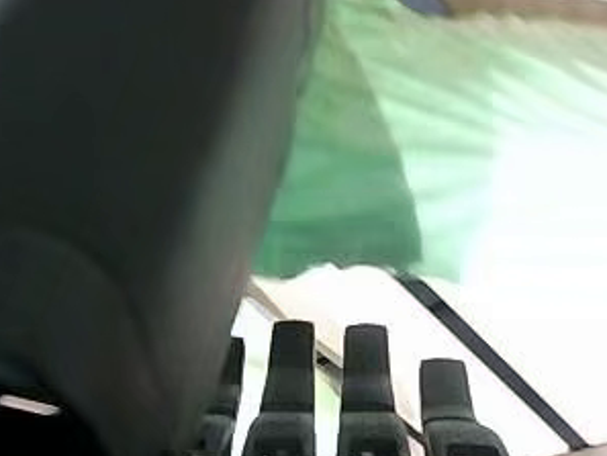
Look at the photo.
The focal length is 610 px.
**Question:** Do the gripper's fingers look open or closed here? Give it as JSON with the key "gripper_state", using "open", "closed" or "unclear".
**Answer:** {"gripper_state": "unclear"}

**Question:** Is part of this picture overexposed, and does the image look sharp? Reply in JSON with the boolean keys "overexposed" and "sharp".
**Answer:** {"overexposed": true, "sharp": false}

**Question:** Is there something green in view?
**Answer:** Yes, there is a large pale green area in the upper part of the view.

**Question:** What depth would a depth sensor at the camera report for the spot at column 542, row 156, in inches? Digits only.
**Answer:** 7.8

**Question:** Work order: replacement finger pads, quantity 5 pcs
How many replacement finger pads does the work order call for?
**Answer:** The work order calls for 5 pcs of replacement finger pads.

